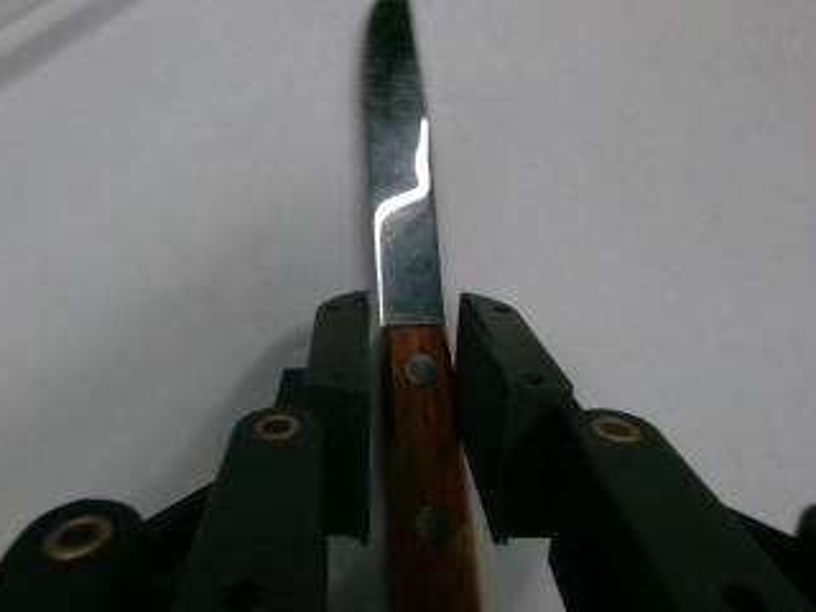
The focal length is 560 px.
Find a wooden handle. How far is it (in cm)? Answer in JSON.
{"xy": [434, 564], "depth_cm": 8.2}
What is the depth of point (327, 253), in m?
0.12
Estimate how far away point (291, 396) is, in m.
0.08
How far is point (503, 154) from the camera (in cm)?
13.4
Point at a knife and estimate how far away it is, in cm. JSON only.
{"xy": [429, 529], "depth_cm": 8.4}
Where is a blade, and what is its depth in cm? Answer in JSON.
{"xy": [396, 121], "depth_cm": 13.2}
